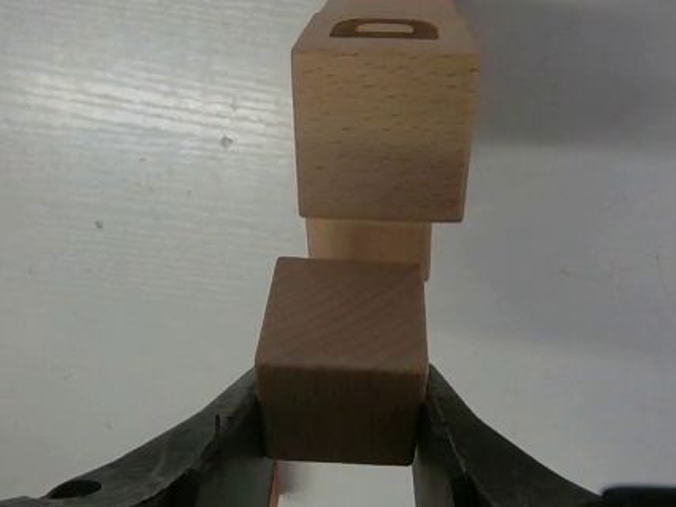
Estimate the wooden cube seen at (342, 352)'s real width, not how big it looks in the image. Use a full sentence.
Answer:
The wooden cube seen at (342, 352) has a width of 30 mm.
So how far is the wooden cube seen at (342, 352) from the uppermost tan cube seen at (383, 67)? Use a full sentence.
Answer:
The distance of the wooden cube seen at (342, 352) from the uppermost tan cube seen at (383, 67) is about 48 mm.
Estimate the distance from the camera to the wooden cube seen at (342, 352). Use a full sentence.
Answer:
The wooden cube seen at (342, 352) sits 111 mm from the camera.
